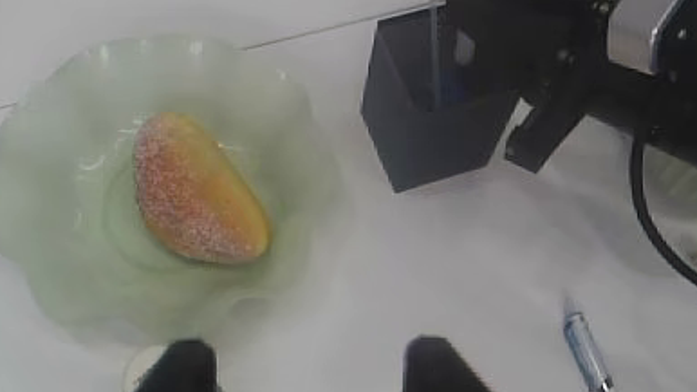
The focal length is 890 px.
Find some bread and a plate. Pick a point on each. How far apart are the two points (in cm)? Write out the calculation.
Bread: at (201, 208), depth: about 54.3 cm
Plate: at (64, 217), depth: about 58.8 cm
Offset in the image plane: about 9.6 cm
Depth offset = 58.8 - 54.3 = 4.5 cm
Total distance = sqrt(offset in the image plane^2 + depth offset^2) = sqrt(9.6^2 + 4.5^2) = 10.6 cm
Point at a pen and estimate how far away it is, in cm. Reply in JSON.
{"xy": [576, 335], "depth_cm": 56.6}
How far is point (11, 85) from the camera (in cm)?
65.4
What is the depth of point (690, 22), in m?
0.372
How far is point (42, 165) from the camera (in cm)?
58.7
